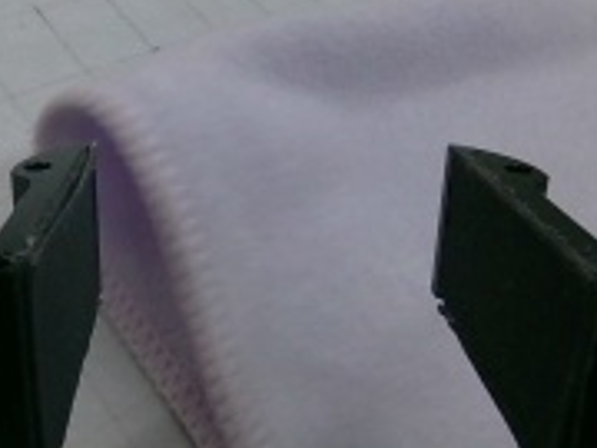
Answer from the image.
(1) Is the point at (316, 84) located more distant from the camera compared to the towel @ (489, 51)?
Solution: No.
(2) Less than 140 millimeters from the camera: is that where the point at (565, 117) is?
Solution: No.
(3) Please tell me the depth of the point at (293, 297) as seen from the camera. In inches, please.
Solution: Roughly 5.4 inches.
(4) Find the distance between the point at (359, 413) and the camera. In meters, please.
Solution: Roughly 0.133 meters.
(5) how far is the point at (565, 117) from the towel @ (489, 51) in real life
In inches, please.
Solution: Roughly 1.1 inches.
